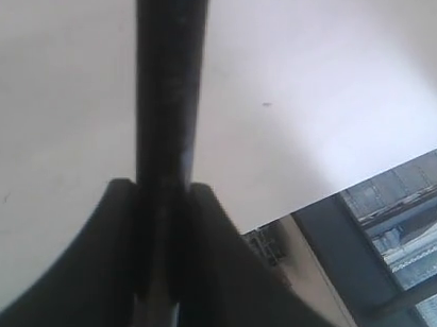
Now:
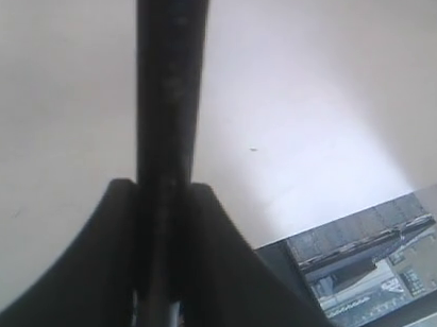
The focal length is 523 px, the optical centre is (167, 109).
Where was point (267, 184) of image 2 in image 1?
[301, 136]
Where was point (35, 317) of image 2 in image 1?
on the gripper
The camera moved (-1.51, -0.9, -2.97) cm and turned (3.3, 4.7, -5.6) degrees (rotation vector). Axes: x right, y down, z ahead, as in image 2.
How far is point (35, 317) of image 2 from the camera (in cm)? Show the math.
Same point in image 1: it moves with the camera, so can't triangulate
Depth by eye ≈ 7.0 cm
